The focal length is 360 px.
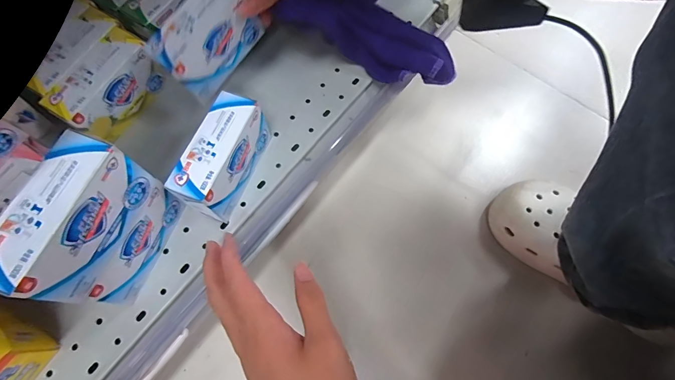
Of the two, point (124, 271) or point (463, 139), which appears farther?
point (463, 139)

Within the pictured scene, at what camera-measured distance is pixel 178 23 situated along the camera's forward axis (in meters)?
0.30

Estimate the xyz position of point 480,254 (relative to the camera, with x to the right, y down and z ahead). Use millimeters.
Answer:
(191, 87, 476)

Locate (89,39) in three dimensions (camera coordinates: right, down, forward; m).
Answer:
(-0.226, -0.136, 0.324)

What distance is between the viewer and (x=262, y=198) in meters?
0.34

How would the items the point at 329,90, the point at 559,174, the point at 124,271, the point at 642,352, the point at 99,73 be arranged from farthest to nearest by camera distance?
the point at 559,174 > the point at 642,352 > the point at 329,90 > the point at 99,73 > the point at 124,271

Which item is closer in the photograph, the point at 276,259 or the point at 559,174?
the point at 276,259

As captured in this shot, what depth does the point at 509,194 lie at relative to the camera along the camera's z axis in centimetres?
46.0

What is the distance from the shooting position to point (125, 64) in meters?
0.32

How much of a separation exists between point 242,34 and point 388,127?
0.26 m

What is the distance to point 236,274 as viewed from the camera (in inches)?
9.58

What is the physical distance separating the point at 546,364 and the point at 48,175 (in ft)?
1.74

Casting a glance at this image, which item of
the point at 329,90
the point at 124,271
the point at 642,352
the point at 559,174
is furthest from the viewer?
the point at 559,174

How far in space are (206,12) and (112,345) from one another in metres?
0.29

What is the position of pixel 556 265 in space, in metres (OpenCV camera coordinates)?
(0.271, 0.094, 0.440)

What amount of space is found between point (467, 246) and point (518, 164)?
15.6 centimetres

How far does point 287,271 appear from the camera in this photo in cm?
46.3

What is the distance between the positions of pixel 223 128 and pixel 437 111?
357 mm

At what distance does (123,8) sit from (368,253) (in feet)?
1.25

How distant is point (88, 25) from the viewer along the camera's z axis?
1.082 ft

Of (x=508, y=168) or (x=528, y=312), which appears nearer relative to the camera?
(x=528, y=312)

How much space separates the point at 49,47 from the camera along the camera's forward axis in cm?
31.9

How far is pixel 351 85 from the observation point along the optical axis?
1.258ft
